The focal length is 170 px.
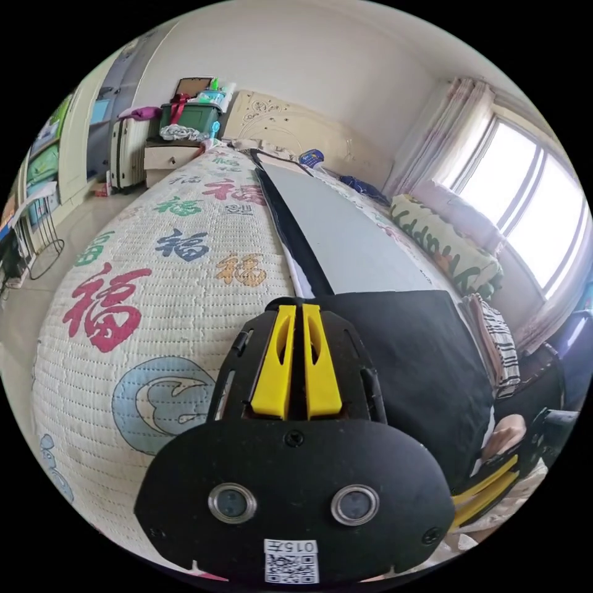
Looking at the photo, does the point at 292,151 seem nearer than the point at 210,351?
No

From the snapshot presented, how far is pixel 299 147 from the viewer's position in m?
2.095

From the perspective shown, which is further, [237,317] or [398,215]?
[398,215]

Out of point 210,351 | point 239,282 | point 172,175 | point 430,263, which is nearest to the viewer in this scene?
point 210,351

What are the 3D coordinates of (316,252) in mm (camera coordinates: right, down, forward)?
(49, -135, 462)

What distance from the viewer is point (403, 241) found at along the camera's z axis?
3.782 ft

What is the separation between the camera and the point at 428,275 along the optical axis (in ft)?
2.844

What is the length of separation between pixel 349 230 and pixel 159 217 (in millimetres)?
708

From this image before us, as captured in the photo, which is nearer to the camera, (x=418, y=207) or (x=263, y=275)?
(x=263, y=275)

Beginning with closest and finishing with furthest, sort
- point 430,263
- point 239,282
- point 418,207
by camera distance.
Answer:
point 239,282 → point 430,263 → point 418,207

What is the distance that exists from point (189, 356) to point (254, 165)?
1.508 meters

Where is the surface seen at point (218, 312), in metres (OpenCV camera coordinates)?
(-0.129, 0.017, 0.265)

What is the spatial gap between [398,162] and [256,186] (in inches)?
131.03

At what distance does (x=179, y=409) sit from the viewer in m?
0.158

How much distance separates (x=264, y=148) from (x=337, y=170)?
1455 mm

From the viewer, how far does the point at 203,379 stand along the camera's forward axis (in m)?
0.195

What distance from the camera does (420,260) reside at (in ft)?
3.289

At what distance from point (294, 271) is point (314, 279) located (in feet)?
0.158

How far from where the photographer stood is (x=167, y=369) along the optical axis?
0.181 m

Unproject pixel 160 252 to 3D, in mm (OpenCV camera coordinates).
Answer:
(-295, -104, 293)

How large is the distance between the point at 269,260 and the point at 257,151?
2.052 meters

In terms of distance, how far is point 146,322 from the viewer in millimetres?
204

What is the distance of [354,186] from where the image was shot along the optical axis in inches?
88.01
